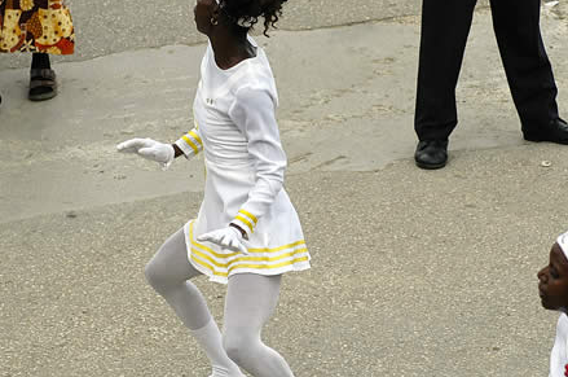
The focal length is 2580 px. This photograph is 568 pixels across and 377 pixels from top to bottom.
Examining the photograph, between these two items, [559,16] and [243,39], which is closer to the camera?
[243,39]

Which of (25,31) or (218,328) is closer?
(218,328)

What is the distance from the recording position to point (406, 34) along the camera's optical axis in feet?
49.1

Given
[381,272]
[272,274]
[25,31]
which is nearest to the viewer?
[272,274]

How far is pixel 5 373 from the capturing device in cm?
948

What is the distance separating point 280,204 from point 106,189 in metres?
4.08

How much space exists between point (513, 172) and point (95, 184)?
198cm

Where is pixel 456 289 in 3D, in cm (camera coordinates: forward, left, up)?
(1040, -69, -40)

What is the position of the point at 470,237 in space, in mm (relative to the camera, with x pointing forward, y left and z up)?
(11150, -802, -211)

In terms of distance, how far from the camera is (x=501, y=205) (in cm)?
1169

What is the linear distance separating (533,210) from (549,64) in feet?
4.27

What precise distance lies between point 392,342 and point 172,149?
4.69 feet

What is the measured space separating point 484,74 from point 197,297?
5665 mm

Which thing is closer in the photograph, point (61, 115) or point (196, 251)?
point (196, 251)

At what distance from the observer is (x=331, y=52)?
14.6m

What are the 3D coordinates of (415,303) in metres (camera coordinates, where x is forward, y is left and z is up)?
(10.22, -0.52, -0.45)

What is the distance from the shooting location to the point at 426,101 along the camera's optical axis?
489 inches

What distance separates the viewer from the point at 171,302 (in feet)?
28.8

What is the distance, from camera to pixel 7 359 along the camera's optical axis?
9.65m

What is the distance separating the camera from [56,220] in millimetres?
11640

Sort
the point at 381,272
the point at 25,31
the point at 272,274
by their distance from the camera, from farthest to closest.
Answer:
the point at 25,31
the point at 381,272
the point at 272,274

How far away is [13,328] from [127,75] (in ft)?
14.2

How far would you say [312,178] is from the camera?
12233 mm
